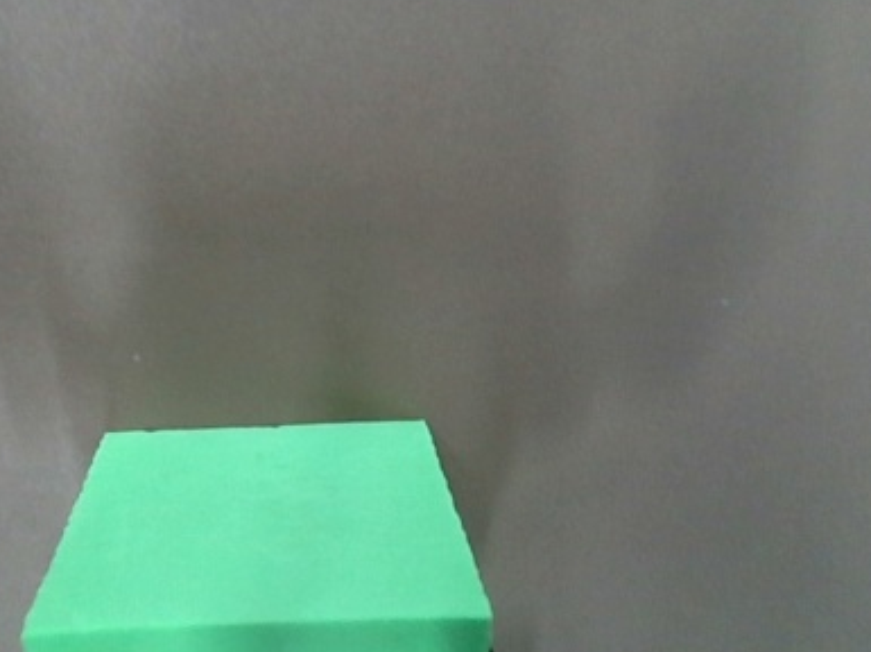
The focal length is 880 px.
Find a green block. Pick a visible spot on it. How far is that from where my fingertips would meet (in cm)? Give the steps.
Where the fingertips would meet: pixel (273, 648), depth ~ 16.4 cm
Green block: pixel (259, 630), depth ~ 10.6 cm
Forward = object depth - fingertip depth = 10.6 - 16.4 = -5.8 cm
Right of the fingertips ~ 0.2 cm
Down from the fingertips ~ -2.3 cm
Distance = sqrt(forward**2 + right**2 + down**2) = sqrt((-5.8)**2 + 0.2**2 + (-2.3)**2) = 6.2 cm
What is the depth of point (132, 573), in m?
0.12
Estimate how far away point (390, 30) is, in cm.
14.5
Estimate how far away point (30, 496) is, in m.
0.17
